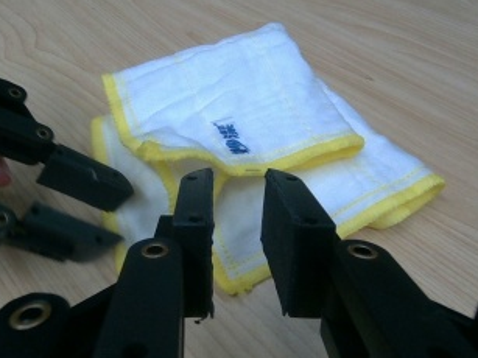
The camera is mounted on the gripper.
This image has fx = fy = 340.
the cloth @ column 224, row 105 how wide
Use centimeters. 10.9 centimeters.
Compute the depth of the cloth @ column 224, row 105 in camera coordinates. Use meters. 0.185 meters.
